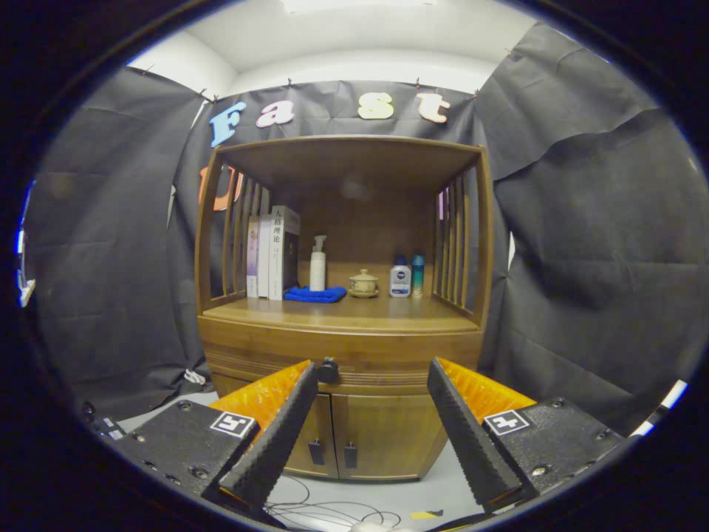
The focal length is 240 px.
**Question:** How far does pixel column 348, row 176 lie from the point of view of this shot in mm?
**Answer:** 583 mm

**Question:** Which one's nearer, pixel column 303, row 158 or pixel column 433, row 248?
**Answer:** pixel column 303, row 158

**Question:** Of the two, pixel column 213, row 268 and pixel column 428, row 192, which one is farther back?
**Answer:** pixel column 213, row 268

